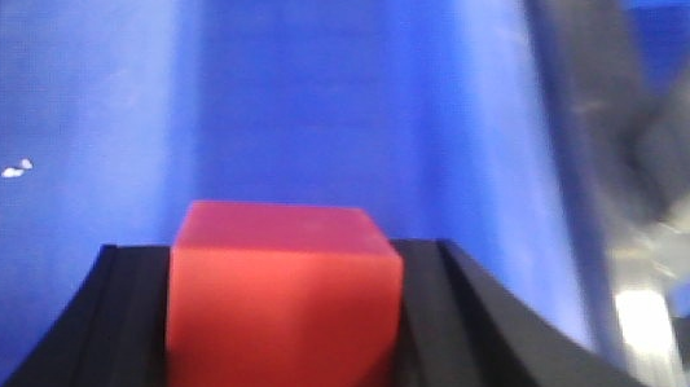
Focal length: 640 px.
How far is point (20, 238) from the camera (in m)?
0.35
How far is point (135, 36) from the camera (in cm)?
40.6
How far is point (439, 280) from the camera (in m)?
0.10
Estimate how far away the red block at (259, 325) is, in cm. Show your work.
Real size ≈ 3.3 cm
Opposite edges: (169, 322), (396, 332)
Size in pixels = √((396 - 169)² + (332 - 322)²) = 227 px
Depth = focal length × real size / size in pixels = 640 × 3.3 / 227 = 9.3 cm
